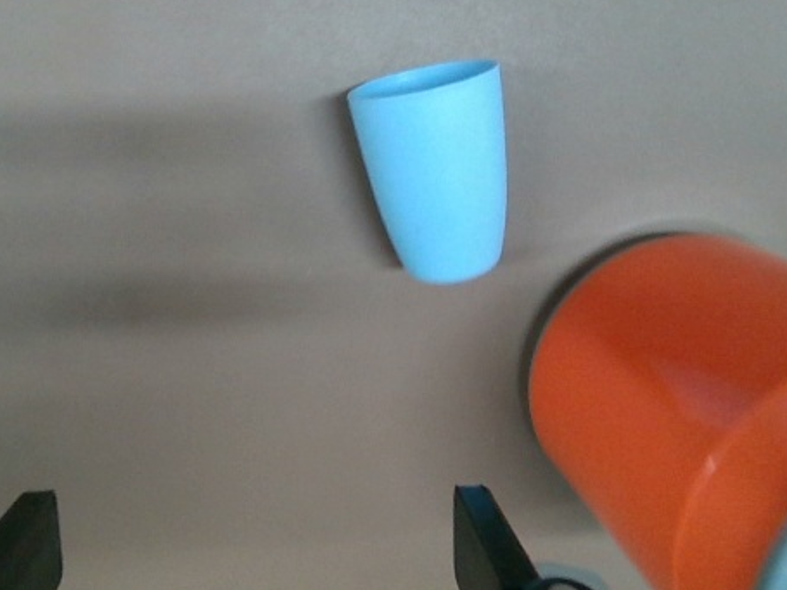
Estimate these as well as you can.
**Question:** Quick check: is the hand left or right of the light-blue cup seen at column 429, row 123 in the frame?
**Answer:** left

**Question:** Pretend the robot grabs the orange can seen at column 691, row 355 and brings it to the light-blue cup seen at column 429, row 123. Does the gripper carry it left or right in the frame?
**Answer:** left

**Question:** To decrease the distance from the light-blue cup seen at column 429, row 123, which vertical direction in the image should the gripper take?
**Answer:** up

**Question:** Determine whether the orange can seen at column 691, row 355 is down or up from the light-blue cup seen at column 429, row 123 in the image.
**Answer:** down

